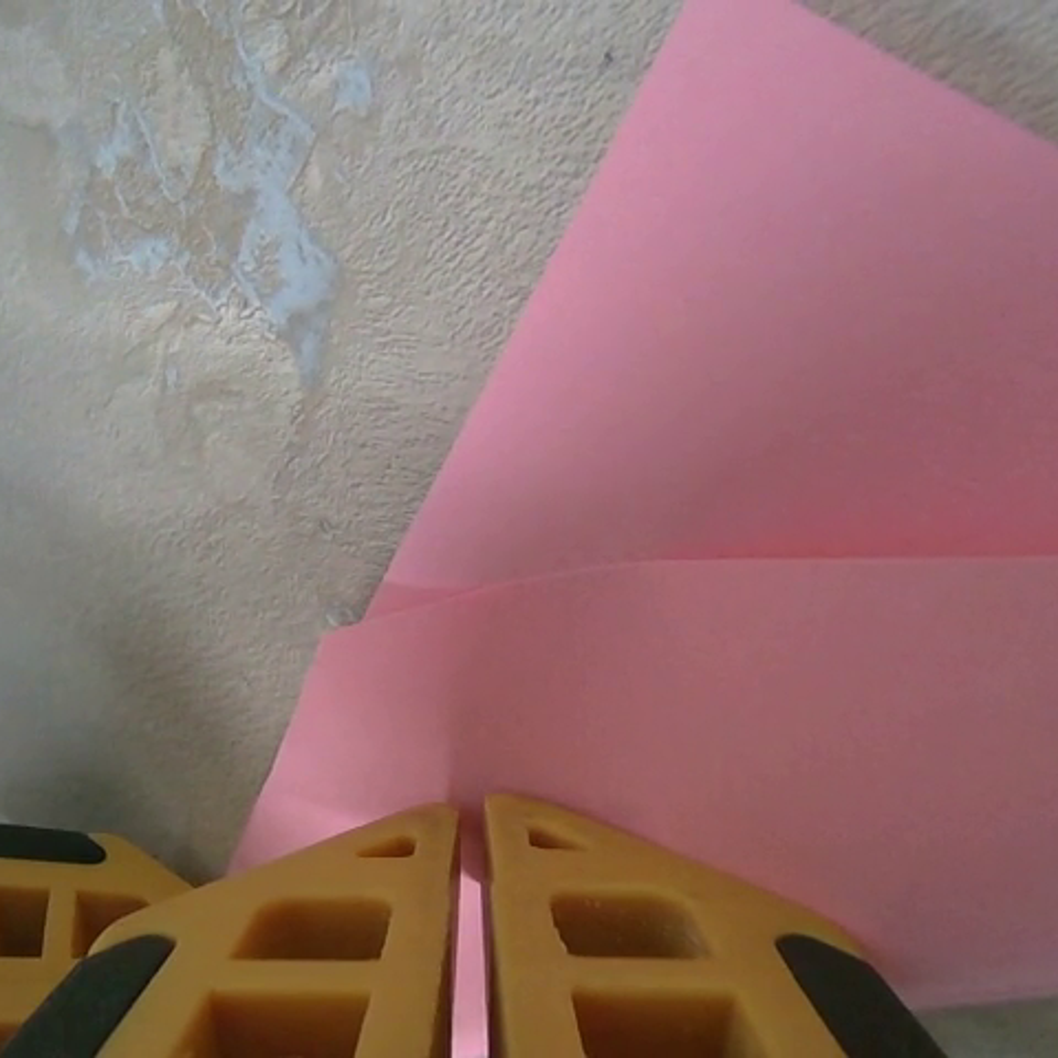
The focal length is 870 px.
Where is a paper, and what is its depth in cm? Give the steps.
Pixel: (787, 571)
Opposite edges: (720, 865), (887, 58)
Apparent size = √((887 − 720)² + (865 − 58)²) = 824 px
Physical size ≈ 6.2 cm
Depth = focal length × physical size ÷ apparent size = 870 × 6.2 ÷ 824 = 6.5 cm
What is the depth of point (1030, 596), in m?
0.057
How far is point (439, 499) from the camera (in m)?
0.083
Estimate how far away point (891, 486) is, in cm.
6.1
